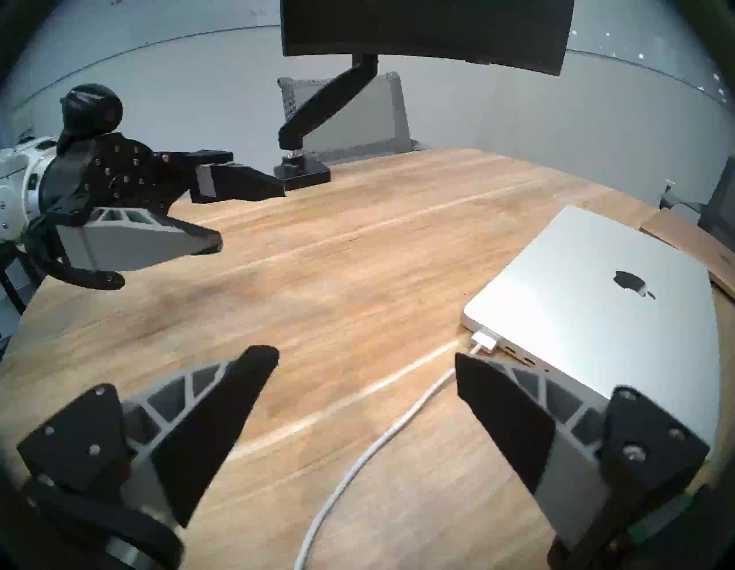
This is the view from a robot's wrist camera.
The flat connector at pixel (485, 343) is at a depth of 196 millimeters.
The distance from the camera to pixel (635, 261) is 261 millimeters.
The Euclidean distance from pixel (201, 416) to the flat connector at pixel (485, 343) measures 184 millimeters.
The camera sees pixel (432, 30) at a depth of 383 millimeters.
